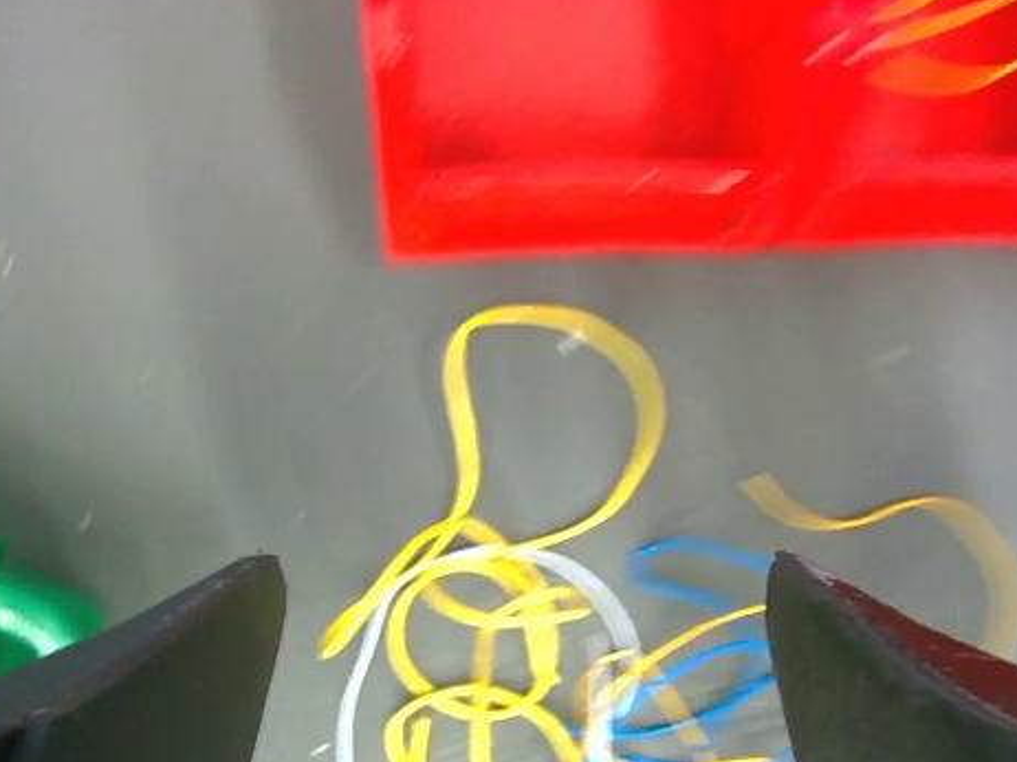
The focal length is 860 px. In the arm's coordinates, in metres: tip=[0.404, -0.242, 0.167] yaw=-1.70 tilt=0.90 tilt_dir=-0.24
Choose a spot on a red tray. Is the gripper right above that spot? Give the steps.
Red tray: pixel (586, 91)
Where the gripper would land: (464, 531)
Offset right in the image ≈ 0.041 m
Offset up in the image ≈ 0.145 m
Image right, in the arm's axes = (cos(yaw), sin(yaw)) = (cos(-1.70), sin(-1.70)) = (-0.129, -0.992)
Image up, in the arm's axes = (-sin(yaw), cos(yaw)) = (0.992, -0.129)
Move = offset right × image right + offset up × image up = 0.041 × (-0.129, -0.992) + 0.145 × (0.992, -0.129) = (0.139, -0.059) m
Target = tip + move = (0.404, -0.242) + (0.139, -0.059) = (0.543, -0.301) m
Length of the move = √(0.139² + (-0.059)²) = 0.151 m
Lined up (within 0.02 m)? 0.151 ≥ 0.02, so no
